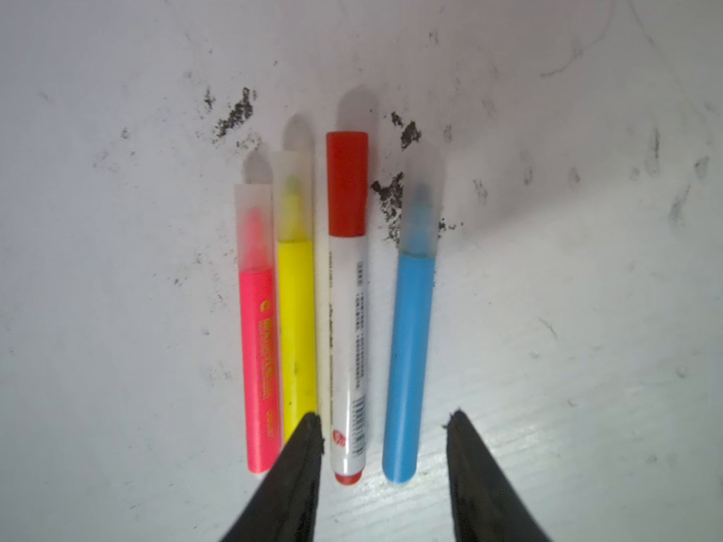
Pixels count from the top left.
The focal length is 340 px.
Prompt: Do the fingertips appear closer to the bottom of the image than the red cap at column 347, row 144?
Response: yes

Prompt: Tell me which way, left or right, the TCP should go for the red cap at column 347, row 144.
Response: left

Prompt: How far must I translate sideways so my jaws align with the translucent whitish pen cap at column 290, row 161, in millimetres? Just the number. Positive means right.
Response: -40

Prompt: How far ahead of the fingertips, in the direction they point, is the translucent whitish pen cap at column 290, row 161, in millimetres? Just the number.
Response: 77

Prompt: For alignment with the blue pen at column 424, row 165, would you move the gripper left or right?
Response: right

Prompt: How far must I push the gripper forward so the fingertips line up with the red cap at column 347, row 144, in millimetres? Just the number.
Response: 66

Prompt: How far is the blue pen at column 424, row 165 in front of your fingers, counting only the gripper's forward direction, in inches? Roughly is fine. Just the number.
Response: 3

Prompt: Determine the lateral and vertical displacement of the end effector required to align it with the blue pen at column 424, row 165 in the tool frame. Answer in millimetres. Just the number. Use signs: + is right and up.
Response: 16, 50

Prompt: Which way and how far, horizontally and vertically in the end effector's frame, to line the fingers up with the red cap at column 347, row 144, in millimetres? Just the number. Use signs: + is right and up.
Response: -15, 60

